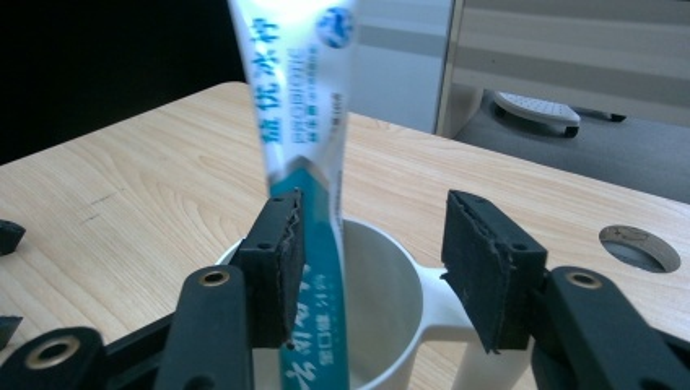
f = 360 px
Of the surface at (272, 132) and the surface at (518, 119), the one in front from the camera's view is the surface at (272, 132).
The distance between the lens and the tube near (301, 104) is 0.115 metres.
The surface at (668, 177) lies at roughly 1.380 metres from the camera.
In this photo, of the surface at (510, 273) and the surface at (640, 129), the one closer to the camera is the surface at (510, 273).
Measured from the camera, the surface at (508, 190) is 0.326 metres away.
